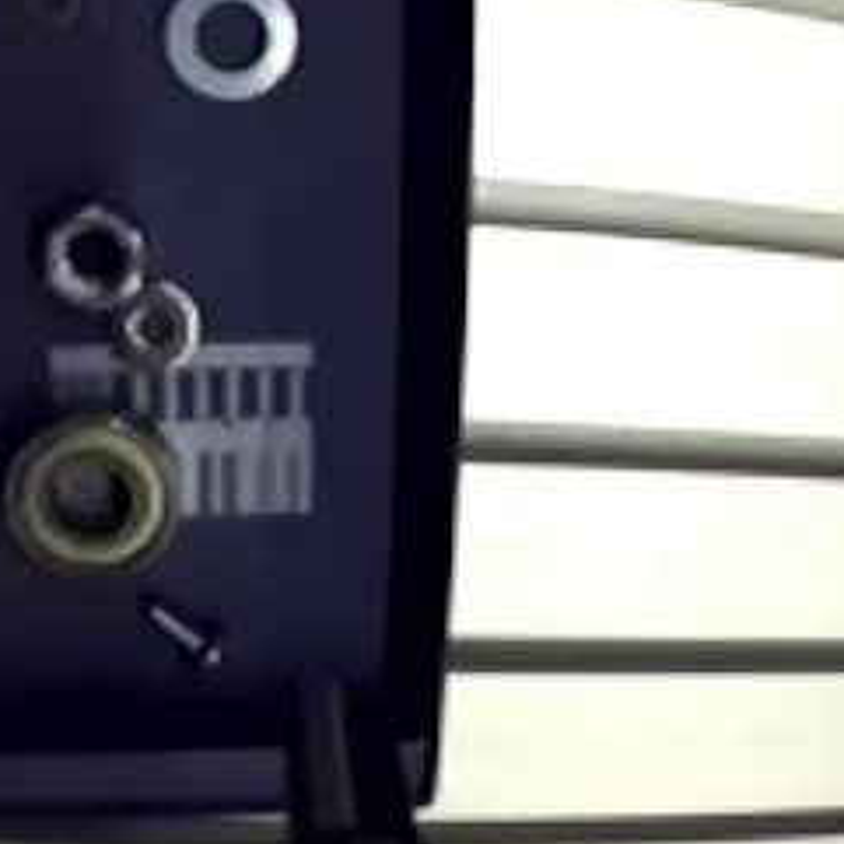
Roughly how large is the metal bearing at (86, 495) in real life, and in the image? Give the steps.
Physical size ≈ 3.3 cm
Endpoints: (5, 495), (176, 495)
Size in the image = 176 - 5 = 171 px
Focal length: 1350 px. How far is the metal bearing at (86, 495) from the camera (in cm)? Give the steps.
Distance from the camera = focal length * physical size / size in the image = 1350 * 3.3 / 171 = 26.1 cm
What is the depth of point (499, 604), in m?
0.289
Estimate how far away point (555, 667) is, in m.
0.300
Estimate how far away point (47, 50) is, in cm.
23.0
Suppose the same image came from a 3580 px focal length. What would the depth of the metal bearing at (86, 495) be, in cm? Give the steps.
Distance from the camera = focal length * physical size / size in the image = 3580 * 3.3 / 171 = 69.1 cm
